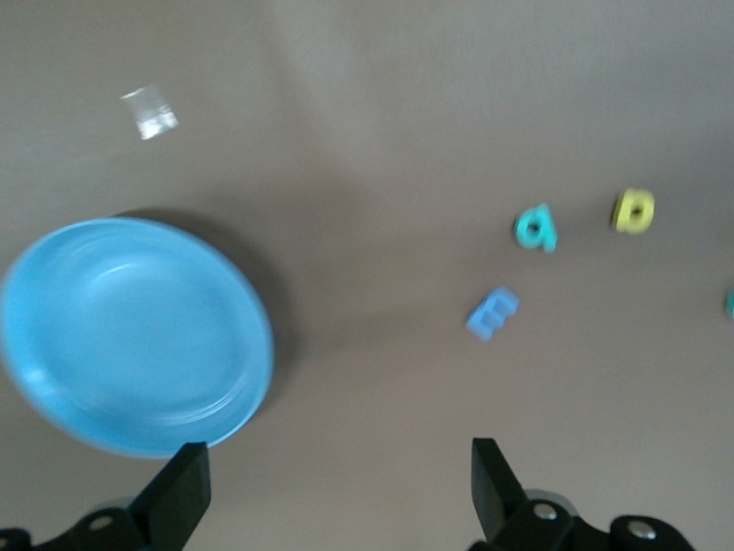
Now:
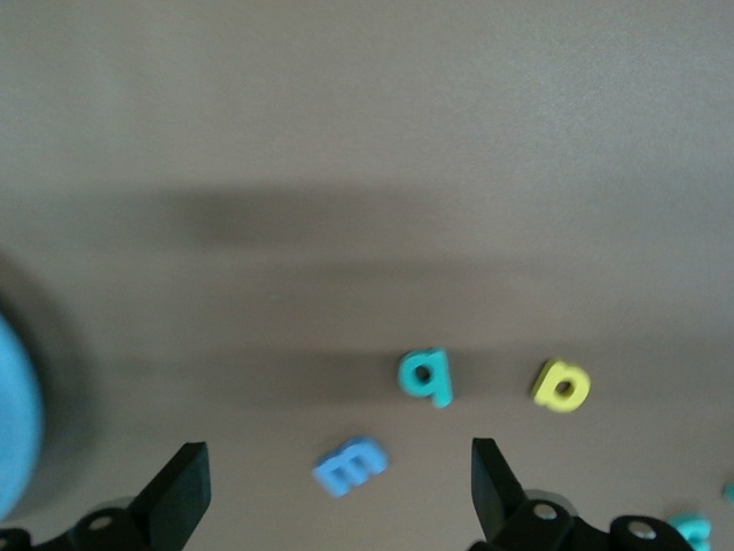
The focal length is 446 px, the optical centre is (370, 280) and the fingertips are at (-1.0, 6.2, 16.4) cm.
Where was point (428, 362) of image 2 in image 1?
[537, 216]
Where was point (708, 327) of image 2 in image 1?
out of view
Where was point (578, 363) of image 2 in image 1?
[643, 187]
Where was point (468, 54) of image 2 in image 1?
out of view
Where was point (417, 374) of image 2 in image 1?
[530, 230]
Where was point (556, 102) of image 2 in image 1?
[593, 4]
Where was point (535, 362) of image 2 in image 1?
[611, 195]
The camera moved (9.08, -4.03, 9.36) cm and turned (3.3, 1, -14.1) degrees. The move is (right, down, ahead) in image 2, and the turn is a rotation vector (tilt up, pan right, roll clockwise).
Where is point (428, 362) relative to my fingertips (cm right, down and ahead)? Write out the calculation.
Match in image 1: (537, 216)
Lens distortion: small
With the camera's turn undone = (537, 216) rotated by (-3.3, -1, 14.1) degrees = (535, 283)
Disparity in x = 535 − 428 = 107 px
Pixels from centre = 535 − 370 = 165 px
Depth = (focal length × move right − pixels from centre × move ahead) ÷ disparity = (446 × 9.08 − 165 × 9.36) ÷ 107 = (4049.68 − 1544.4) ÷ 107 = 2505.28 ÷ 107 = 23.4 cm
Right of the camera = (x − centre x) × depth ÷ focal length = (428 − 370) × 23.4 ÷ 446 = 3.0 cm
Down from the camera = (y − centre y) × depth ÷ focal length = (362 − 280) × 23.4 ÷ 446 = 4.3 cm
From the fingertips = (right, down, depth) − fingertips = (3.0, 4.3, 23.4) − (-1.0, 6.2, 16.4) = (4.0, -1.9, 7.0) cm
If I closed now, would that point be between the fingertips? no
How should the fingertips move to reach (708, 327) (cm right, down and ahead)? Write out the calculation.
Match in image 1: out of view, so can't triangulate
Estimated depth ≈ 22.5 cm
Right of the camera ≈ 17.3 cm
Down from the camera ≈ 2.4 cm
From the fingertips = (right, down, depth) − fingertips = (17.3, 2.4, 22.5) − (-1.0, 6.2, 16.4) = (18.3, -3.8, 6.1) cm
If I closed now, would that point be between the fingertips? no
